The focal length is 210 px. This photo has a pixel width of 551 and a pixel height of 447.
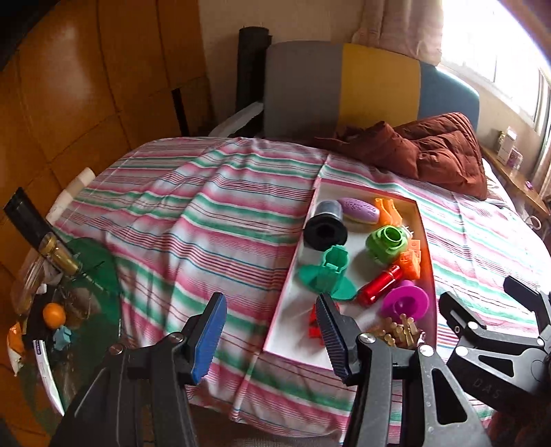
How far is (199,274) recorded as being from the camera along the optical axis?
28.5 centimetres

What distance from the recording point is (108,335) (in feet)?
0.72

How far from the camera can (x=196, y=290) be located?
26.6 centimetres

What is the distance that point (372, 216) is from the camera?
0.985 feet

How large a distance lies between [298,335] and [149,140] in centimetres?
109.8

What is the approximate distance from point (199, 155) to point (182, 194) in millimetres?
175

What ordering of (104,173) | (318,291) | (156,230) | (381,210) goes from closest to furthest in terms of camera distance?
(318,291) → (381,210) → (156,230) → (104,173)

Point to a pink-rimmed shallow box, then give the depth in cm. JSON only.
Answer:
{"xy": [357, 240], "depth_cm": 30.0}

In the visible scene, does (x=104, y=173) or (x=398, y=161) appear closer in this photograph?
(x=398, y=161)

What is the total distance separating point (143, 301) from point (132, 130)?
901 millimetres

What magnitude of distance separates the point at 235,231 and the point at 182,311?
0.15 metres

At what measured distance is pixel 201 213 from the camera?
1.191 feet

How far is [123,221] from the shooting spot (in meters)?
0.37

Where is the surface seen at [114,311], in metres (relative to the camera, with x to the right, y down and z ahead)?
(-0.237, 0.108, 0.244)

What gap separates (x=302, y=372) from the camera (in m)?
0.19

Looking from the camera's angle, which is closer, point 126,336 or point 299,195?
point 126,336

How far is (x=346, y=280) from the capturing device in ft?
0.83

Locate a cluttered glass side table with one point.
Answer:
(61, 302)

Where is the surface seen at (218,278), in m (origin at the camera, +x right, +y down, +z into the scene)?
(-0.071, 0.052, 0.278)
